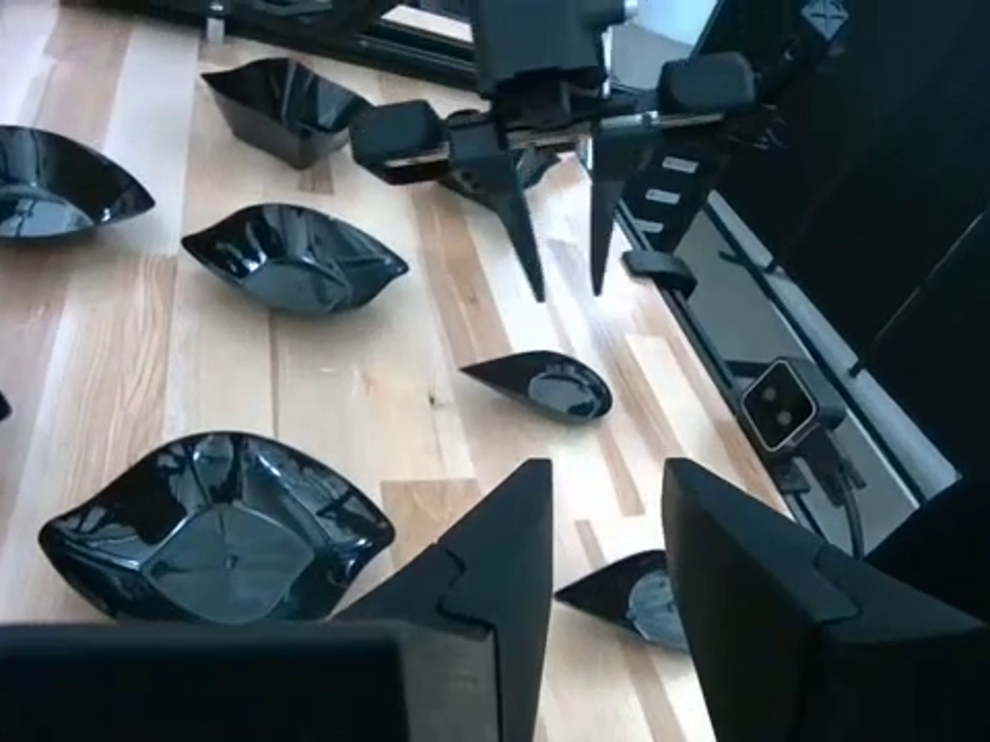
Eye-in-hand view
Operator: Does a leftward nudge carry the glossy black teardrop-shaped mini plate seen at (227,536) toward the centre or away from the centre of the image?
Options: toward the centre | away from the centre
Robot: away from the centre
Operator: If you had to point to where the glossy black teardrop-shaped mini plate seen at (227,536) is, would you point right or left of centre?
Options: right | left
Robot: left
